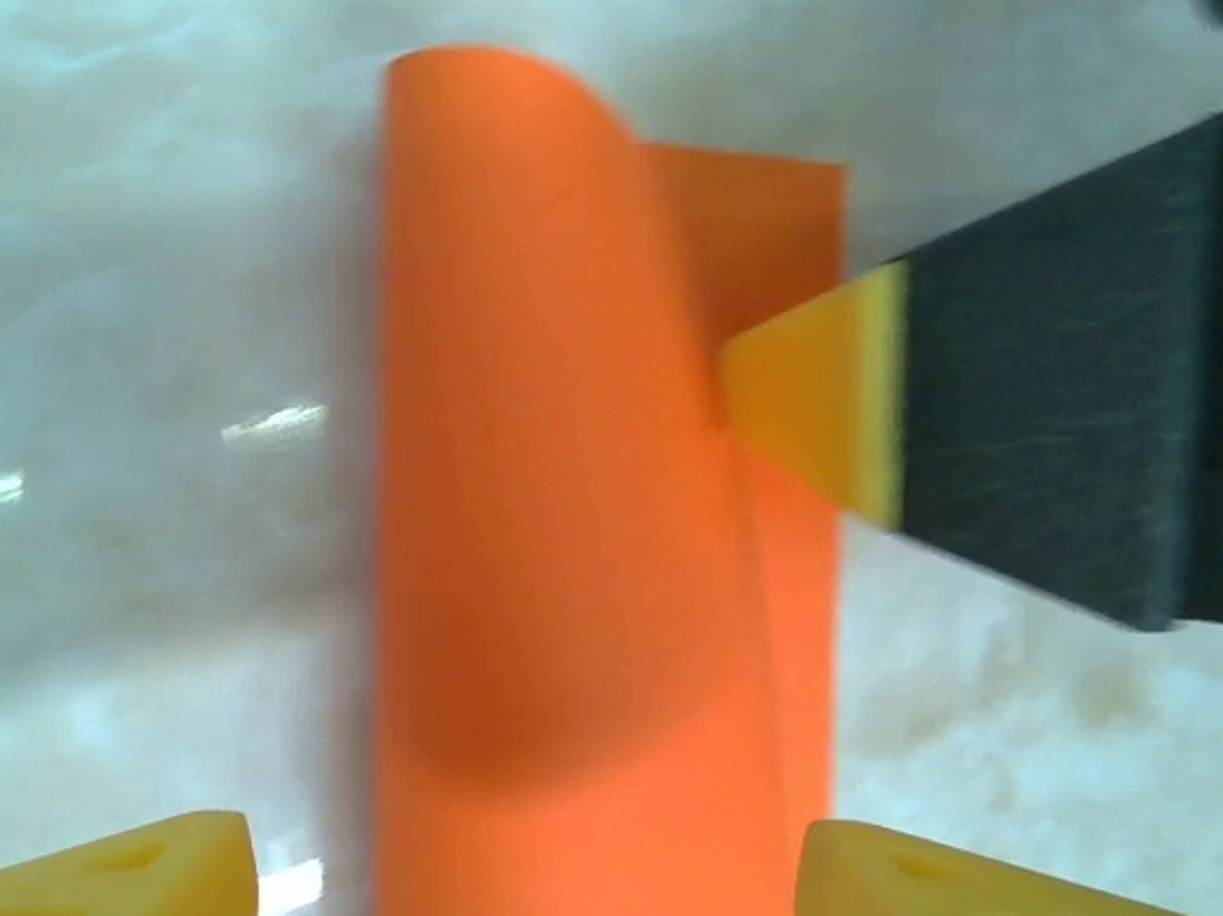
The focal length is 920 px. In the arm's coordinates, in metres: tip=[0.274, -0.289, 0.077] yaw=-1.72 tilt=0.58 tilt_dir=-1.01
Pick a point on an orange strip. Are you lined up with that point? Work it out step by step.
Orange strip: at (585, 826)
Going straight down, the gripper lands at: (388, 732)
Error right in the picture ~ 0.024 m
Error up in the picture ~ -0.013 m
Picture right, in the arm's axes = (cos(yaw), sin(yaw)) = (cos(-1.72), sin(-1.72)) = (-0.149, -0.989)
Picture up, in the arm's axes = (-sin(yaw), cos(yaw)) = (0.989, -0.149)
Move = error right * picture right + error up * picture up = 0.024 * (-0.149, -0.989) + (-0.013) * (0.989, -0.149) = (-0.016, -0.022) m
New position = tip + move = (0.274, -0.289) + (-0.016, -0.022) = (0.258, -0.311) m
Length of the move = sqrt((-0.016)**2 + (-0.022)**2) = 0.027 m
Lined up (within 0.02 m)? 0.027 >= 0.02, so no
